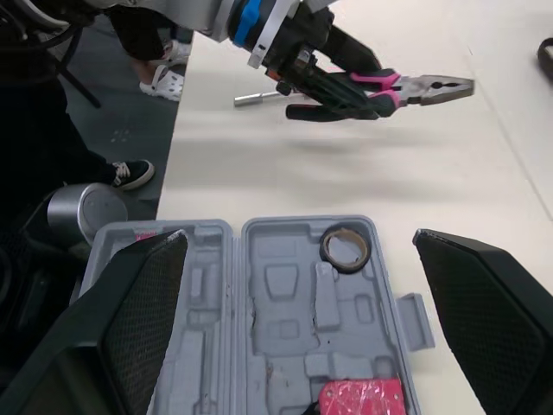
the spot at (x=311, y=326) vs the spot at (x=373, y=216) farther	spot at (x=373, y=216)
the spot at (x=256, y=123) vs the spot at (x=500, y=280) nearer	spot at (x=500, y=280)
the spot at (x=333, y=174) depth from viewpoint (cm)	35.8
